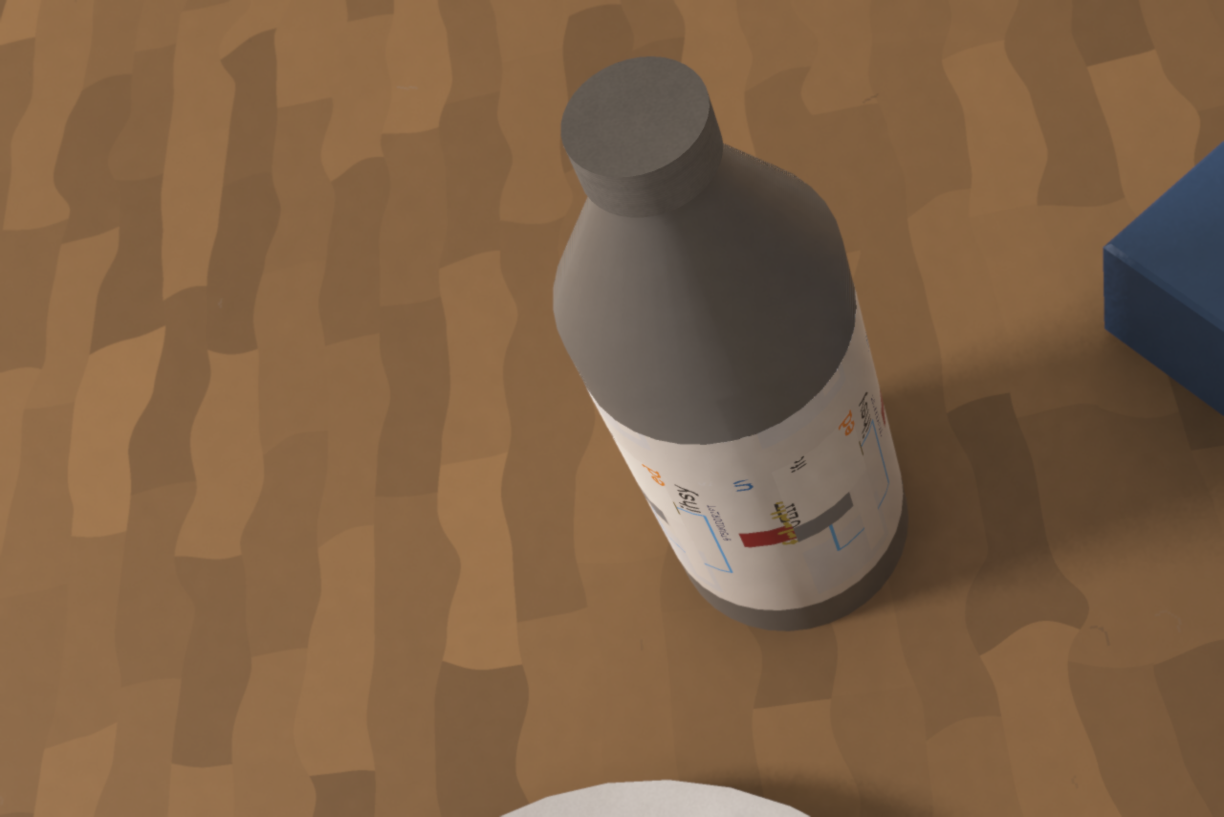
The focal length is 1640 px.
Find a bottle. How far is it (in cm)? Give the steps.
Location: (727, 353)
Opposite edges: (582, 378), (858, 308)
Size in the image = sqrt((858 - 582)**2 + (378 - 308)**2) = 285 px
Actual size ~ 6.4 cm
Depth = focal length * actual size / size in the image = 1640 * 6.4 / 285 = 36.8 cm
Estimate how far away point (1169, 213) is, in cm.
43.8
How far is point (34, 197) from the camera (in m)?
0.623
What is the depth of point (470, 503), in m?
0.503
